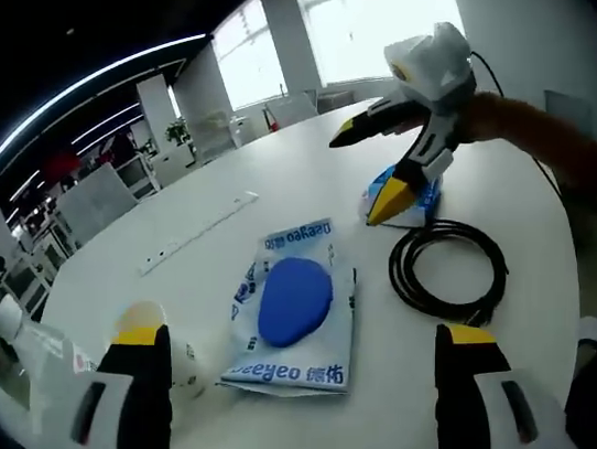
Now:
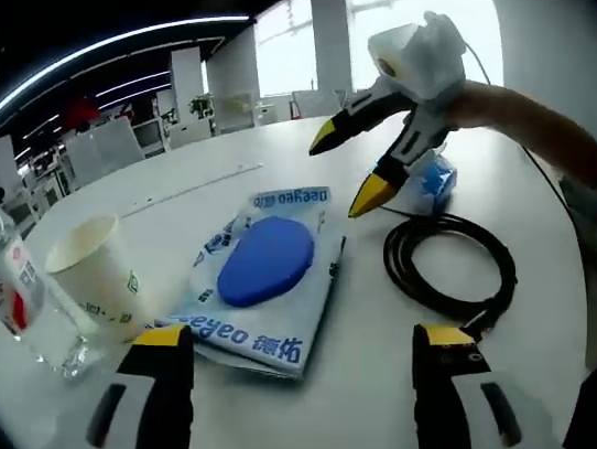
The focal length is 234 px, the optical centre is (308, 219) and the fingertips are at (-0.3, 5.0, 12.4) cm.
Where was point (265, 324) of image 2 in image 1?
[310, 357]
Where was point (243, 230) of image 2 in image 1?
[264, 274]
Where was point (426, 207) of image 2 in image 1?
[421, 218]
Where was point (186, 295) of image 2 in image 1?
[236, 347]
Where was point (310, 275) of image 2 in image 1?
[334, 307]
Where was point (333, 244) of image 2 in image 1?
[346, 277]
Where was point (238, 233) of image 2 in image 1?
[260, 278]
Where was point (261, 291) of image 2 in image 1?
[300, 330]
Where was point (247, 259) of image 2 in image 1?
[278, 302]
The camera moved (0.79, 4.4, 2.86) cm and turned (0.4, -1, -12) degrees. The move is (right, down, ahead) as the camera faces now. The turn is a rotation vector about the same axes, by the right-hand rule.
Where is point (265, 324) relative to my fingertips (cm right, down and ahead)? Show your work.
In image 1: (310, 357)
Lens distortion: too large to triangulate
Depth by eye ≈ 13.5 cm
Right of the camera ≈ -2.7 cm
Down from the camera ≈ 6.6 cm
From the fingertips = (right, down, depth) - fingertips = (-2.7, 6.6, 13.5) - (-0.3, 5.0, 12.4) = (-2.4, 1.6, 1.1) cm
Would the fingertips close on that exact spot? maybe
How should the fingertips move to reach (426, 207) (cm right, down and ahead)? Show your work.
In image 1: (421, 218)
Lens distortion: too large to triangulate
Depth by eye ≈ 23.3 cm
Right of the camera ≈ 13.0 cm
Down from the camera ≈ -1.2 cm
From the fingertips = (right, down, depth) - fingertips = (13.0, -1.2, 23.3) - (-0.3, 5.0, 12.4) = (13.3, -6.2, 10.9) cm
Would the fingertips close on that exact spot? no
